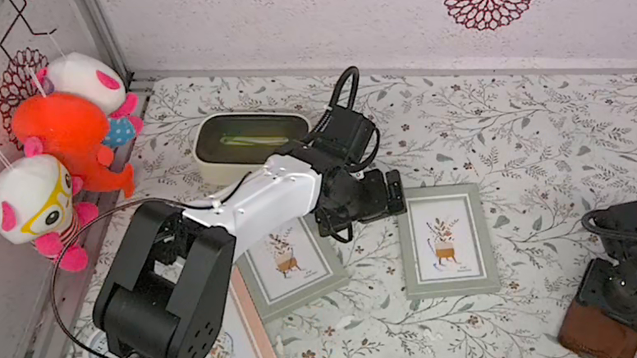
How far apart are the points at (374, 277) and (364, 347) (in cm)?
11.2
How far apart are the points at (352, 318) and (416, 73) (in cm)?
53.9
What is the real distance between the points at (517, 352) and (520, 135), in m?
0.413
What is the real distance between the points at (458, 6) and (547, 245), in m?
0.478
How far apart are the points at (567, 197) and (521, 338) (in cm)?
27.6
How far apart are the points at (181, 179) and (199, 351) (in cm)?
59.6
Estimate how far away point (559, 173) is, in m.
1.090
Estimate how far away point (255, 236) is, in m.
0.602
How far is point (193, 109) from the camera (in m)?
1.189
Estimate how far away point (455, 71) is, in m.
1.266
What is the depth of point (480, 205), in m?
1.035
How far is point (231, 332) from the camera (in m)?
0.889
